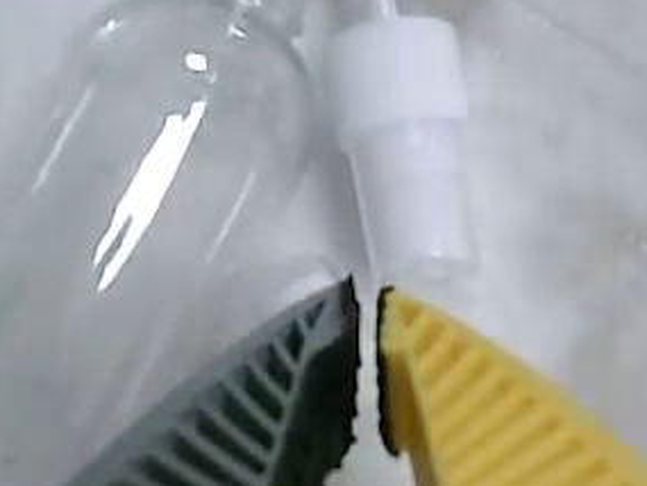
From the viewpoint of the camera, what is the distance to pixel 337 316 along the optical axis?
13.0 cm

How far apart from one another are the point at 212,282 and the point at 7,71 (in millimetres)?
74

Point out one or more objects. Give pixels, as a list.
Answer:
- clear bottle (94,294)

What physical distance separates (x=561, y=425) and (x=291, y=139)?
105 millimetres

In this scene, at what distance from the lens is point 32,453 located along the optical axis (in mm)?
192

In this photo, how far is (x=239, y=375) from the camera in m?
0.119

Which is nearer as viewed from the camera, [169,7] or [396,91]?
[396,91]

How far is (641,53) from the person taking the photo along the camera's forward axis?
0.182 metres

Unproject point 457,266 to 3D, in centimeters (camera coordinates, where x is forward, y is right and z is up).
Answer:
(17.3, 2.3, -0.4)

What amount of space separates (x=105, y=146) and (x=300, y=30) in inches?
1.83

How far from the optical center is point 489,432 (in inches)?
4.26

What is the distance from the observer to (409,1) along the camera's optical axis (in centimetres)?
20.2

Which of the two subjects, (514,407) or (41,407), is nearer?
(514,407)

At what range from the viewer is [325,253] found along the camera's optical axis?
189 mm

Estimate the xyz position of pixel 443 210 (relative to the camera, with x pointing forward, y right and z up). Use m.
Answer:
(0.169, 0.020, 0.005)

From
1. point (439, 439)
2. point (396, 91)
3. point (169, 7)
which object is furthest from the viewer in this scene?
point (169, 7)

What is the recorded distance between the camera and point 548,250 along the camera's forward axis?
0.177m
